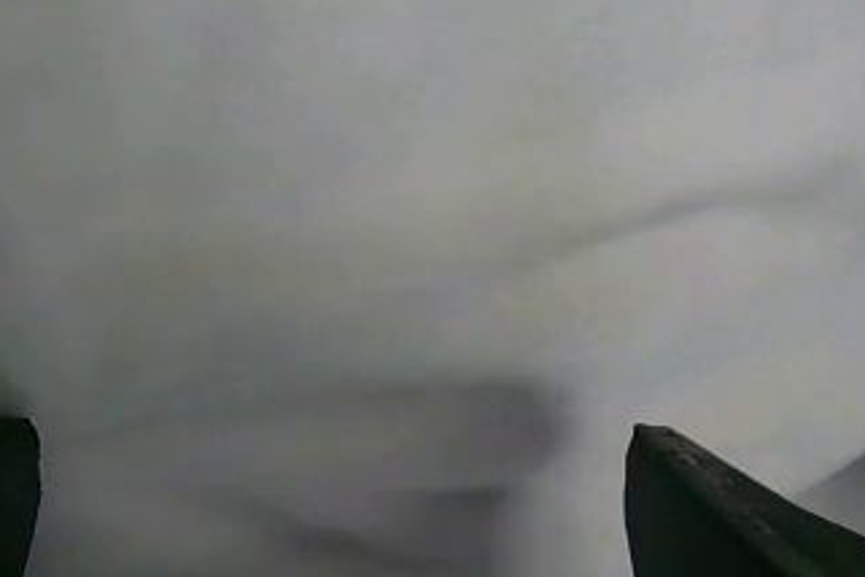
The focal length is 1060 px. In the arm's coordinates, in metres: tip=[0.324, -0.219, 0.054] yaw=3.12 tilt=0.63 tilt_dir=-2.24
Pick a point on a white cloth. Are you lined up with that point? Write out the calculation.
White cloth: pixel (343, 90)
Where the gripper would land if it went straight down: (246, 350)
Offset right in the picture ≈ 0.018 m
Offset up in the picture ≈ 0.042 m
Picture right, in the arm's axes = (cos(yaw), sin(yaw)) = (cos(3.12), sin(3.12)) = (-1.000, 0.022)
Picture up, in the arm's axes = (-sin(yaw), cos(yaw)) = (-0.022, -1.000)
Move = offset right × picture right + offset up × picture up = 0.018 × (-1.000, 0.022) + 0.042 × (-0.022, -1.000) = (-0.019, -0.042) m
Goal = tip + move = (0.324, -0.219) + (-0.019, -0.042) = (0.305, -0.261) m
Distance to move = √((-0.019)² + (-0.042)²) = 0.046 m
Lined up (within 0.02 m)? 0.046 ≥ 0.02, so no
